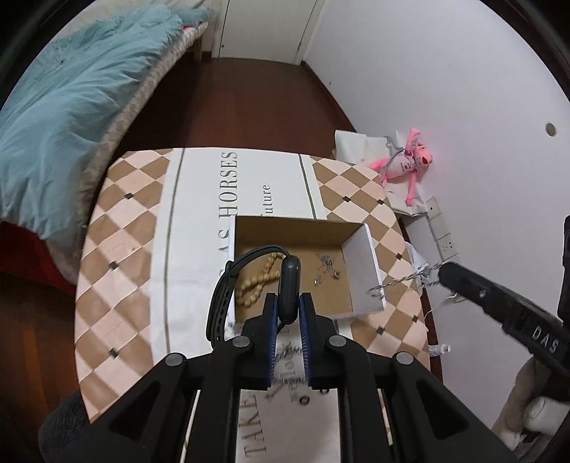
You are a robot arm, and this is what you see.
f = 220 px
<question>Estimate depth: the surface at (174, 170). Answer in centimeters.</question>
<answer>32.4 centimeters</answer>
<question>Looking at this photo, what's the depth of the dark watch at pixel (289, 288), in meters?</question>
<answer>0.111 meters</answer>
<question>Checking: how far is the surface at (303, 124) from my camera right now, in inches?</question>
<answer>48.4 inches</answer>
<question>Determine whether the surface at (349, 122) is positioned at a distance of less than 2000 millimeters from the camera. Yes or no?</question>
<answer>yes</answer>
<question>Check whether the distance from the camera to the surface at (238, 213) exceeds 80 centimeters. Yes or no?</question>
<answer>no</answer>
